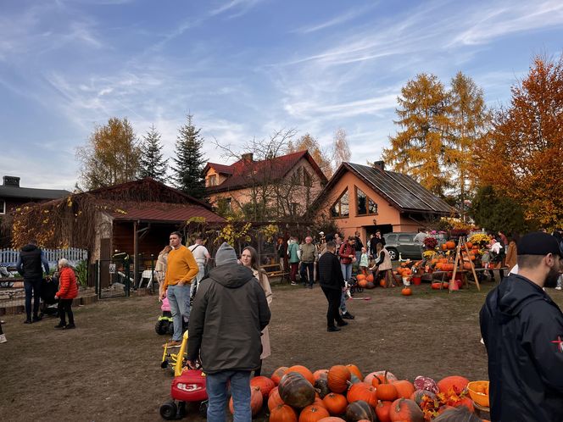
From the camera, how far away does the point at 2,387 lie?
5.78 metres

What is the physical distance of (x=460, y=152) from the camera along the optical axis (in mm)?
35906

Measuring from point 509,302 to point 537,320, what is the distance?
6.1 inches

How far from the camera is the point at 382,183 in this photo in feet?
108

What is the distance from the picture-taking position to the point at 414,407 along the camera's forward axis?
378 centimetres

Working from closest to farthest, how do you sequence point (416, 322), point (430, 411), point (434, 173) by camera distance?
point (430, 411) → point (416, 322) → point (434, 173)

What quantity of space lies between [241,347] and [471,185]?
35.3 m

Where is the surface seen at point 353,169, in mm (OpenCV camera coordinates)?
(5707, -3304, 33031)

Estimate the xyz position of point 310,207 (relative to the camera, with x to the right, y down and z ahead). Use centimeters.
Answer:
(226, -30, 3247)

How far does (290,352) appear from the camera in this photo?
7016mm

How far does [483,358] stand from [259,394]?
143 inches

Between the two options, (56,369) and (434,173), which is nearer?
(56,369)

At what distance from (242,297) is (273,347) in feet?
13.5

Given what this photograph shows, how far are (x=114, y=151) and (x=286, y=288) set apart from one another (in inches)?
1186

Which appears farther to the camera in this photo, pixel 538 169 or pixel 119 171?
pixel 119 171

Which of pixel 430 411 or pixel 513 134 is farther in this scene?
pixel 513 134

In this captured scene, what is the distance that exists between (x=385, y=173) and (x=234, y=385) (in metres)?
34.0

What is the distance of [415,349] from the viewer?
684 centimetres

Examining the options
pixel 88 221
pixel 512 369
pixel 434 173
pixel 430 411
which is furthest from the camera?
pixel 434 173

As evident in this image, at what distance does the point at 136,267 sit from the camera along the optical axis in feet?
54.3

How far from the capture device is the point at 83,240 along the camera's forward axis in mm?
20203

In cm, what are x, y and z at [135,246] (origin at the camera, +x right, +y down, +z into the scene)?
(-620, 149, 1780)

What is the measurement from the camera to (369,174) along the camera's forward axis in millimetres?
33750
